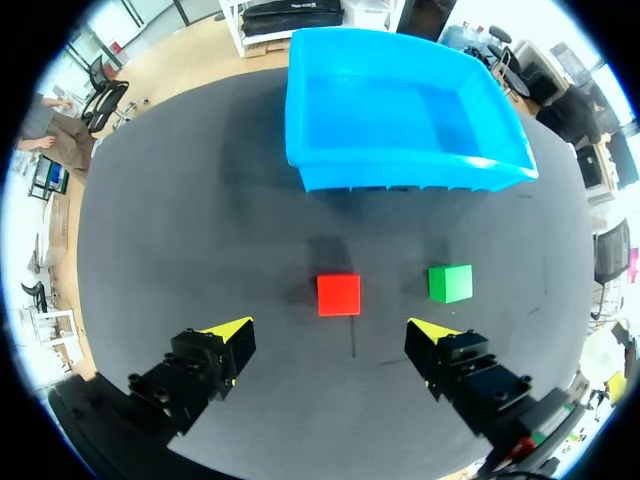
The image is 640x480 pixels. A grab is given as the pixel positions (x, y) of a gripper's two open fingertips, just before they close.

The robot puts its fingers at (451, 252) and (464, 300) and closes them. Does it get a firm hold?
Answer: Yes

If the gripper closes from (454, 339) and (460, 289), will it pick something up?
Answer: No

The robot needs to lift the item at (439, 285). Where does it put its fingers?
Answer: [[421, 256], [464, 304]]

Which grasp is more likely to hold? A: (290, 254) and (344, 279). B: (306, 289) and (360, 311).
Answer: B

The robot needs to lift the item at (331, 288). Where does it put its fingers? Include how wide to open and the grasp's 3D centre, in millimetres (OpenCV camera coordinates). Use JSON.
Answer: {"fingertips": [[305, 292], [368, 291]], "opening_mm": 51, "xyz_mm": [6, 38, 165]}

